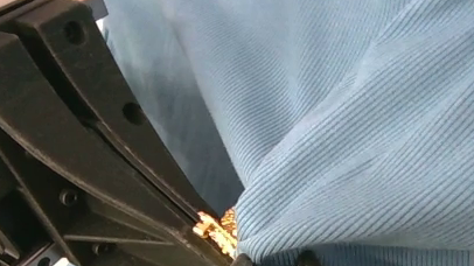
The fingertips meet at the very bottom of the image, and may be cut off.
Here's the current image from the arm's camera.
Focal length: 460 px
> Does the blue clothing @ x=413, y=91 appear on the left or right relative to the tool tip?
I'm going with right.
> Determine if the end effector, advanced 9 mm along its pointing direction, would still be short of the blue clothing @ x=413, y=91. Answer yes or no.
yes
